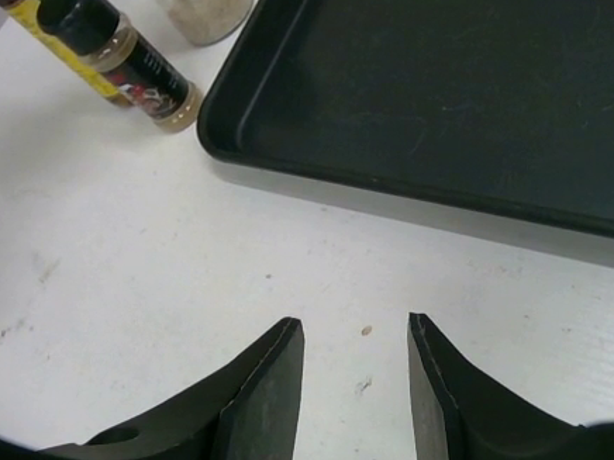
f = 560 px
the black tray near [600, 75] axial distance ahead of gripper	16.9 cm
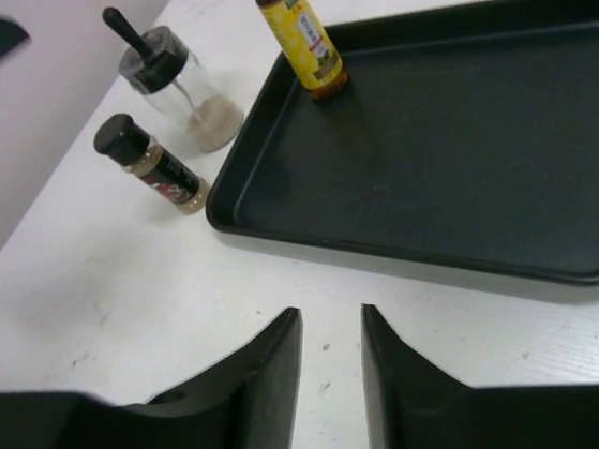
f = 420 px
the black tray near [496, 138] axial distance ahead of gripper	18.7 cm
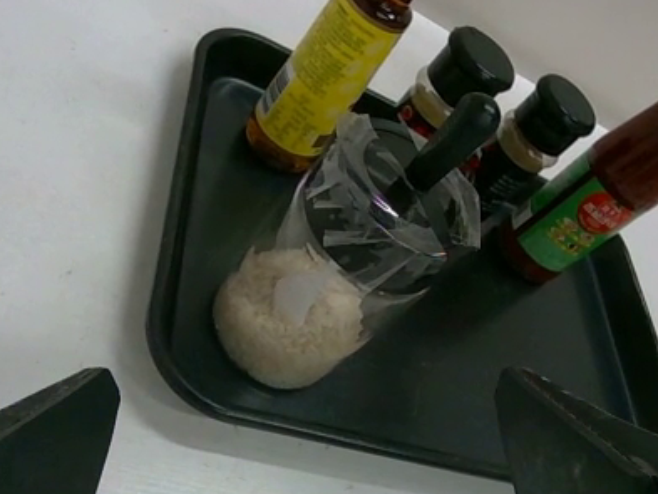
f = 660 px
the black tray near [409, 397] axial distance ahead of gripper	9.3 cm
